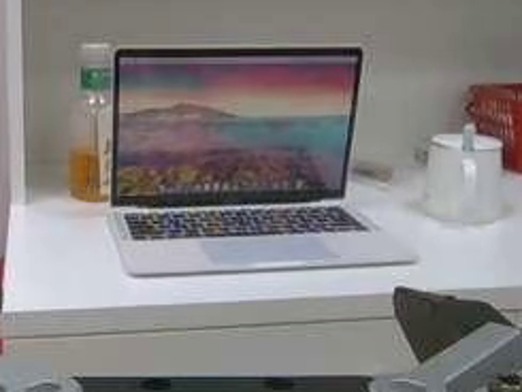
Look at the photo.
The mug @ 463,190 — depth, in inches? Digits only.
39.5
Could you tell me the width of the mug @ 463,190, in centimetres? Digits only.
8.6
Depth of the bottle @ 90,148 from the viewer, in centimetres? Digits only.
108.6
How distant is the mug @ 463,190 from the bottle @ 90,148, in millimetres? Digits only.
462
